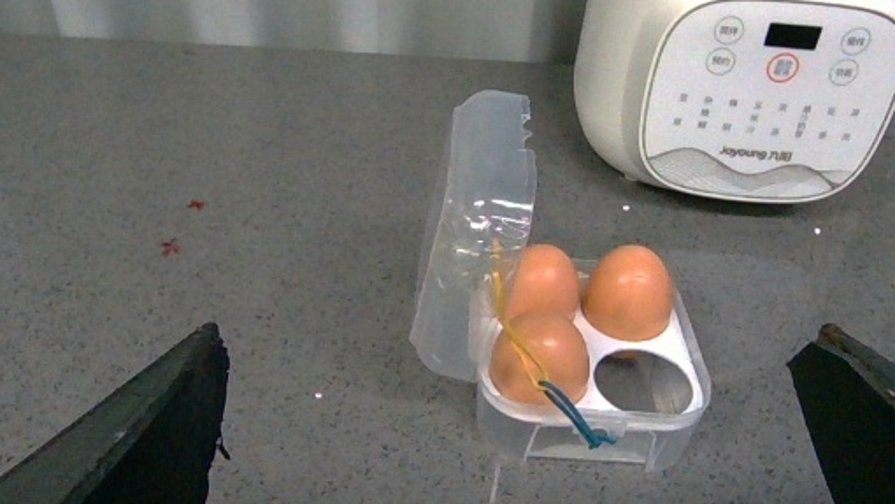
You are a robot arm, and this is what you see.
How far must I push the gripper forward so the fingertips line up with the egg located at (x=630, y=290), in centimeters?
17.7cm
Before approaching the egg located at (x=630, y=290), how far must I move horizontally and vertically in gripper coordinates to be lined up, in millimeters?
right: 74mm; down: 123mm
